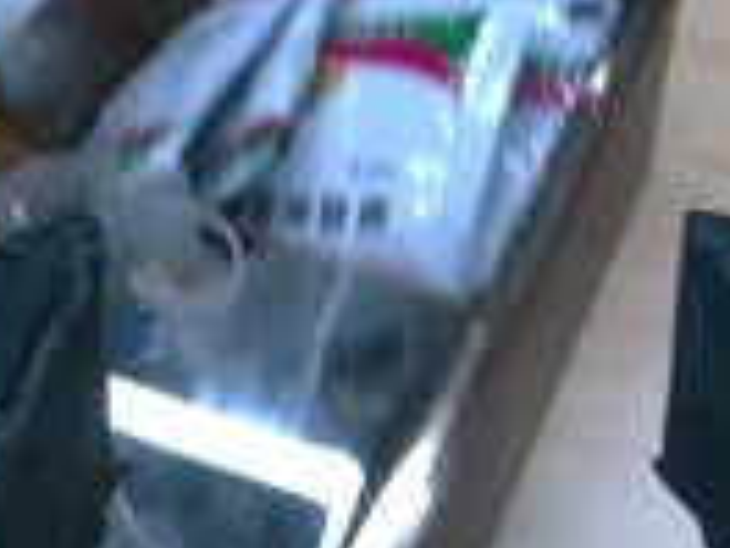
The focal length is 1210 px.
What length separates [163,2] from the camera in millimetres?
305

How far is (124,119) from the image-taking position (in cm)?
26.4

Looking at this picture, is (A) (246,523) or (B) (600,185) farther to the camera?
(B) (600,185)

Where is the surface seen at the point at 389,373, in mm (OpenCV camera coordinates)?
(4, 16, 198)

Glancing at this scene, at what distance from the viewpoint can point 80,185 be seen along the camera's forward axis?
0.219 metres

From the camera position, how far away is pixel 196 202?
0.717ft

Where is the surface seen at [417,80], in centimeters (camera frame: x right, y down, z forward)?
(1.0, -3.9, 24.3)

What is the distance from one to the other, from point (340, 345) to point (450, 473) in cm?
3.1

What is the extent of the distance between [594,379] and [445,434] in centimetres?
8.5

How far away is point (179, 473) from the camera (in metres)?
0.186

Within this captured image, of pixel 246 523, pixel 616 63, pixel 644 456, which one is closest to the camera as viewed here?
pixel 246 523

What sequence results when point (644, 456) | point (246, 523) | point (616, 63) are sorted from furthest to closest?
point (644, 456), point (616, 63), point (246, 523)

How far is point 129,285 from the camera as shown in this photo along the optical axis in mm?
208

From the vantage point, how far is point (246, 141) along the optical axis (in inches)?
9.36

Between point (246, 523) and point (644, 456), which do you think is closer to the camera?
point (246, 523)

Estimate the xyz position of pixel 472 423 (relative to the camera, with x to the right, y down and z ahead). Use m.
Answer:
(0.016, 0.022, 0.184)

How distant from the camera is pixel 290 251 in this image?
0.209 m

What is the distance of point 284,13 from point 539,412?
0.098m

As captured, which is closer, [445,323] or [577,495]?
[445,323]

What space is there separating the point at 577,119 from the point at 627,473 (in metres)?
0.073

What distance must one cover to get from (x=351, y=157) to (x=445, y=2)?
0.135ft

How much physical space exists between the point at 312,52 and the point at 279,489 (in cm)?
10.1

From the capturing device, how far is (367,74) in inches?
9.80
